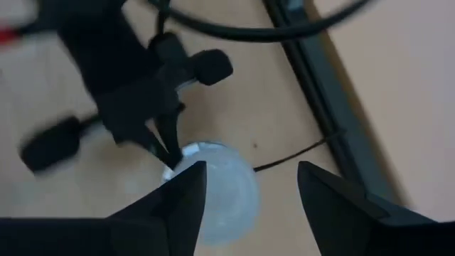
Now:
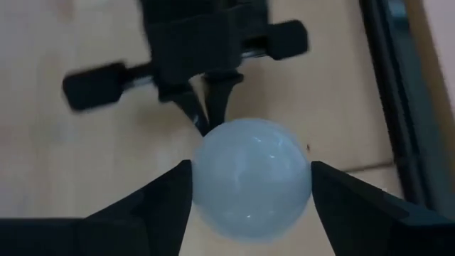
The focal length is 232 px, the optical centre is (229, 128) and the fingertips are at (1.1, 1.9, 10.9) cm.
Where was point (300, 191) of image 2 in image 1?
[256, 193]
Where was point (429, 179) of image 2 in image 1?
[350, 149]
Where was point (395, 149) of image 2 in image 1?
[323, 132]
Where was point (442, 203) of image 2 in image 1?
[363, 167]
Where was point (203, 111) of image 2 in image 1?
[160, 142]
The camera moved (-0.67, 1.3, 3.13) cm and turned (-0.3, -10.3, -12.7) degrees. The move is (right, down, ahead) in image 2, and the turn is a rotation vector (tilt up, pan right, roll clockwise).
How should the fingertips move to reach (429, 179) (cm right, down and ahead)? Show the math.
Match in image 1: (350, 149)
Lens distortion: small, but the point shifts too little to triangulate reliably
Estimated depth ≈ 21.8 cm
Right of the camera ≈ 19.1 cm
Down from the camera ≈ 4.9 cm
From the fingertips = (right, down, depth) - fingertips = (19.1, 4.9, 21.8) - (1.1, 1.9, 10.9) = (18.0, 3.0, 10.9) cm
If I closed now, would that point be between the fingertips? no
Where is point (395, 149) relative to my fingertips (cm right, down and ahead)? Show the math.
Match in image 1: (323, 132)
Lens distortion: small, but the point shifts too little to triangulate reliably
Estimated depth ≈ 23.1 cm
Right of the camera ≈ 16.8 cm
Down from the camera ≈ 2.2 cm
From the fingertips = (right, down, depth) - fingertips = (16.8, 2.2, 23.1) - (1.1, 1.9, 10.9) = (15.7, 0.3, 12.2) cm
If I closed now, would that point be between the fingertips? no
